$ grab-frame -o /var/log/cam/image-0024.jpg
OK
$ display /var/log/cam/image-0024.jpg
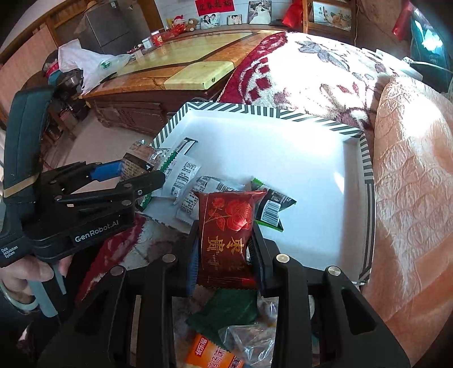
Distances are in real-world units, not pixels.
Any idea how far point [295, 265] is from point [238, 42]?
0.854m.
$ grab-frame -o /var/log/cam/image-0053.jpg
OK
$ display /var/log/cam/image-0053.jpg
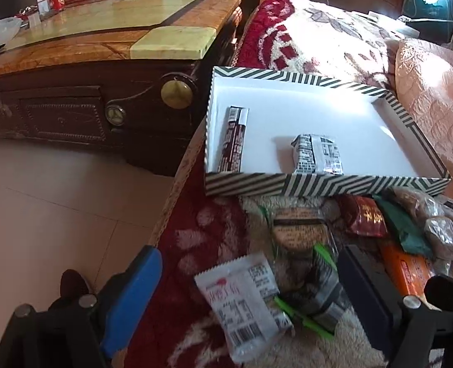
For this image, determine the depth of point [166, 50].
0.459m.
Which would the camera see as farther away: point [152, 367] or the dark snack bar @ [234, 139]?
The dark snack bar @ [234, 139].
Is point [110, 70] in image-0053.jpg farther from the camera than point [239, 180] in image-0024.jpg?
Yes.
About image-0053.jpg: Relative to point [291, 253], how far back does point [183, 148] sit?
0.494m.
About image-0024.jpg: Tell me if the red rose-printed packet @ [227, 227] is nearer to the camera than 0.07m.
No.
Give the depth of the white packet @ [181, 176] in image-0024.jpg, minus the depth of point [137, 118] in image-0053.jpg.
-0.407m.
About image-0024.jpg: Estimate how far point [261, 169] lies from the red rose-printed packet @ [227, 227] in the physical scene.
0.154m.
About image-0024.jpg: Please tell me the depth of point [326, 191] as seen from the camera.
0.200m.
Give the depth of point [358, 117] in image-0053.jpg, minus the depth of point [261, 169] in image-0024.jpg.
0.129m.
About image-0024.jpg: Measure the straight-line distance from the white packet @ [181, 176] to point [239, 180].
0.079m.
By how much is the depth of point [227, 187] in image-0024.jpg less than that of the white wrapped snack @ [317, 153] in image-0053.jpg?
0.069m.
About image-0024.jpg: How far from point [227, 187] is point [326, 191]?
0.130m.
